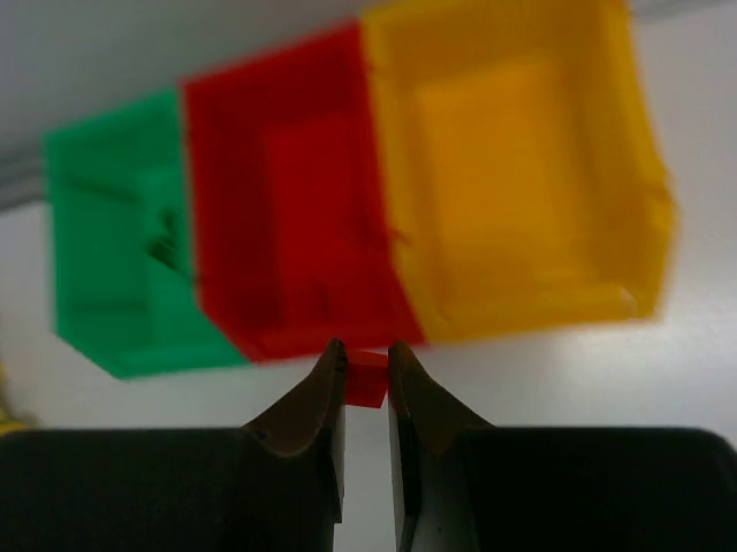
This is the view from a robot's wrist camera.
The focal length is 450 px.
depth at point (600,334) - 26.2 cm.
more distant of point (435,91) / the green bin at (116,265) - The green bin at (116,265).
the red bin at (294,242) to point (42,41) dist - 23.9 cm.
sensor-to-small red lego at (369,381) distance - 13.7 cm.
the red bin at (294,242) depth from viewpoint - 32.8 cm.
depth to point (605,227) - 24.3 cm.
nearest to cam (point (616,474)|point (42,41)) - Point (616,474).
